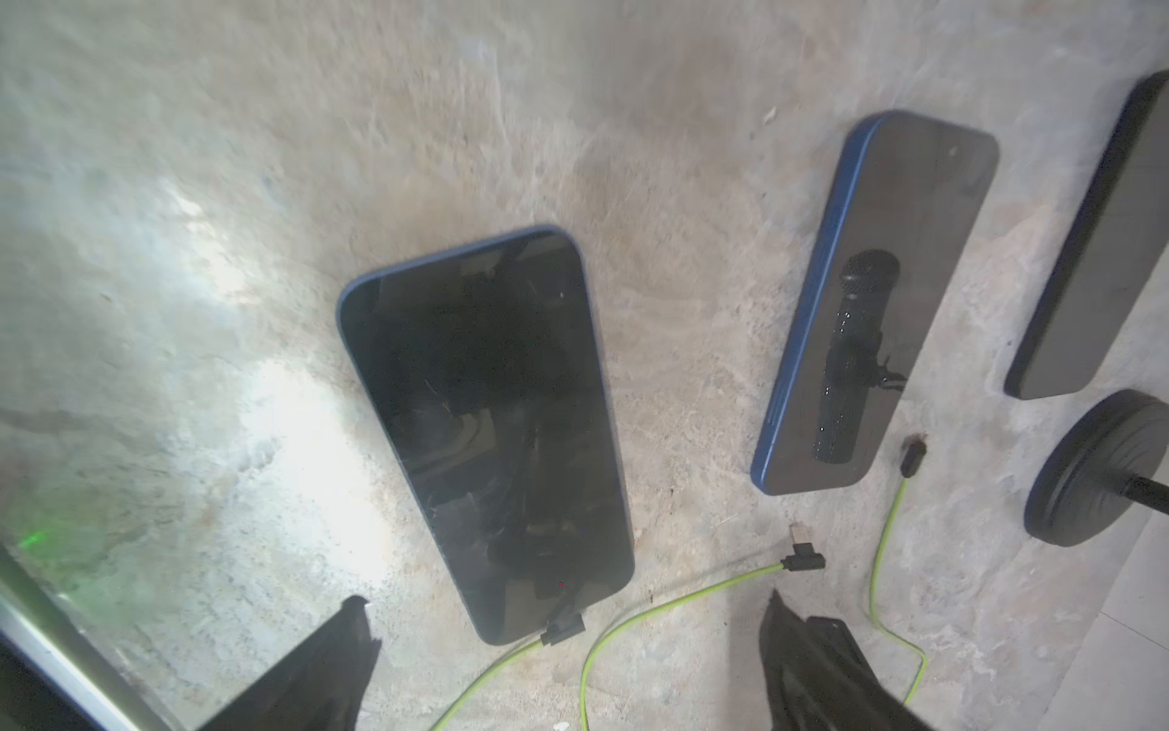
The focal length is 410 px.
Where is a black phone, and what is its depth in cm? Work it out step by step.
Pixel: (469, 333)
Edge pixels: (402, 468), (609, 409)
Span in the image = √((609 − 402)² + (468 − 409)²) = 215 px
Actual span ≈ 6.9 cm
Distance from the camera = focal length × actual span ÷ span in the image = 410 × 6.9 ÷ 215 = 13.2 cm
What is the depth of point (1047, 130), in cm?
17.2
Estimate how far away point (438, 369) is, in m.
0.121
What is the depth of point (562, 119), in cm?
11.5
